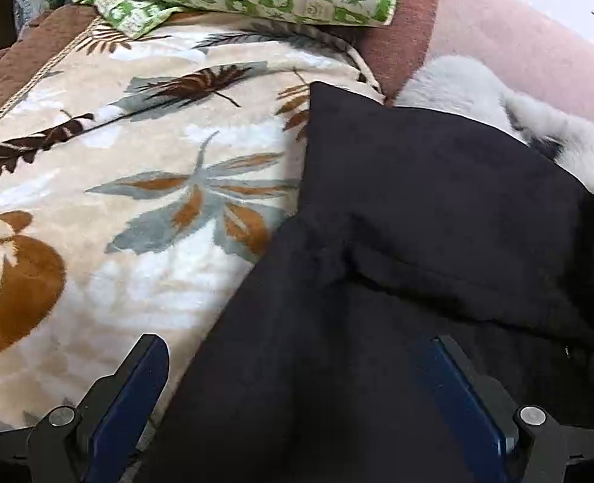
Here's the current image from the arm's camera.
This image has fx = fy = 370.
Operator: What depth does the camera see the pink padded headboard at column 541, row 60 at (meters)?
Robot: 0.43
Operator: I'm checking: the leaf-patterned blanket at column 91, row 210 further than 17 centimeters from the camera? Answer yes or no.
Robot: yes
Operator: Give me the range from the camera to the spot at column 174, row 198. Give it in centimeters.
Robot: 25
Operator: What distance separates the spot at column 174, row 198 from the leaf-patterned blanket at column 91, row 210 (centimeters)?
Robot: 6
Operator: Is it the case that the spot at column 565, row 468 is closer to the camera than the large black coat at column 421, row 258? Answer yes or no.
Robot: yes
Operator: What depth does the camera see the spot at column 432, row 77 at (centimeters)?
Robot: 37
